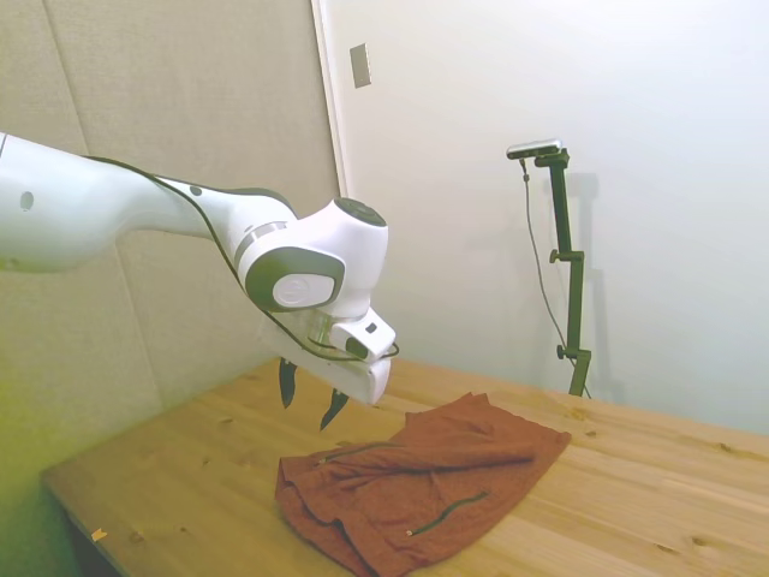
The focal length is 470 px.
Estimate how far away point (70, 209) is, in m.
0.381
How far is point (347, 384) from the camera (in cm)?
64.7
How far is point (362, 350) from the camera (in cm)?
59.8
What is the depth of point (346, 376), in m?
0.644
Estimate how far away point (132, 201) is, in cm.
46.3
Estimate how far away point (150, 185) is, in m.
0.498
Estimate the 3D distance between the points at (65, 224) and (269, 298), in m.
0.199
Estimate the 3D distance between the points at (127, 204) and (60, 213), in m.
0.077
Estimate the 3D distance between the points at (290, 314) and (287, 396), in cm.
14.4
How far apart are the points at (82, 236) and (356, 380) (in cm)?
36.5
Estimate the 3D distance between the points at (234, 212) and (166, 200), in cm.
7.9
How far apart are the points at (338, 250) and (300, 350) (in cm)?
19.2
